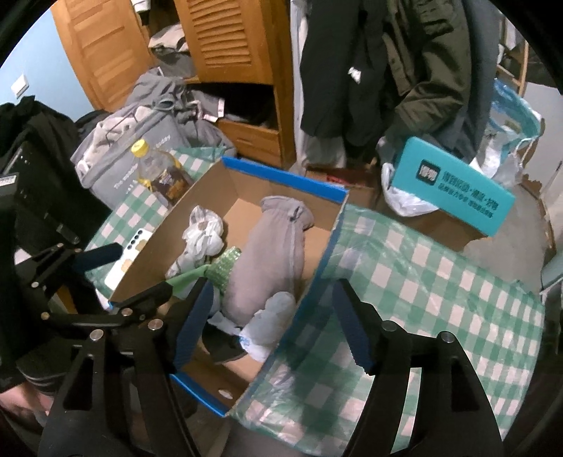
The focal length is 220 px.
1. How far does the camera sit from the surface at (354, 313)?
9 centimeters
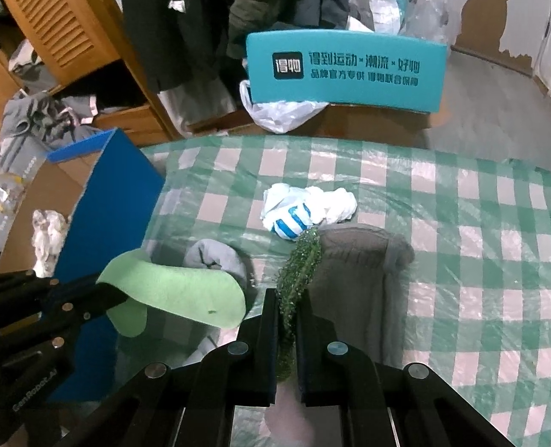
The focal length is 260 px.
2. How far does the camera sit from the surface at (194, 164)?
33 centimeters
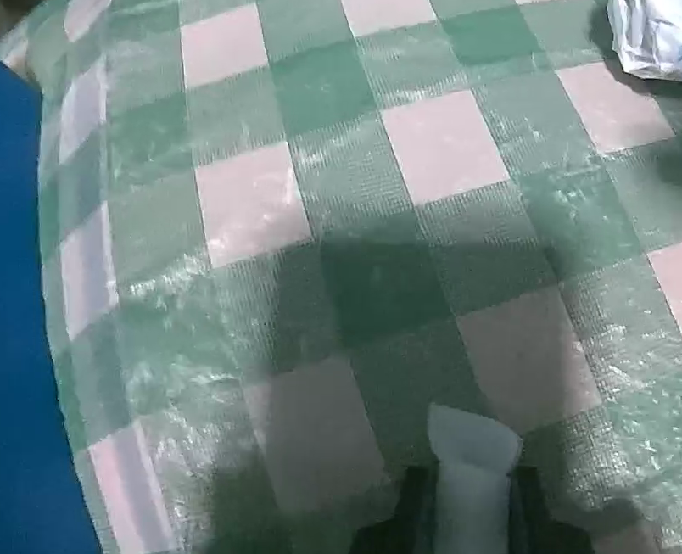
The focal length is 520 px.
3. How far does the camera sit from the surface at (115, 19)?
19 centimeters
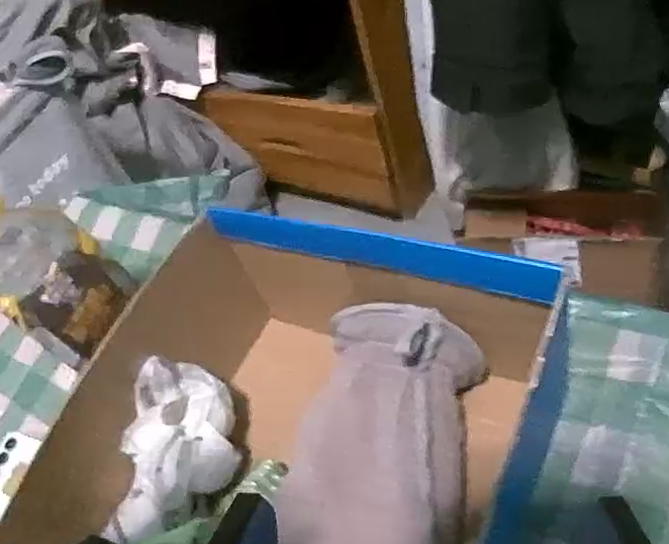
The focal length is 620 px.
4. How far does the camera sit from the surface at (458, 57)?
55 centimeters
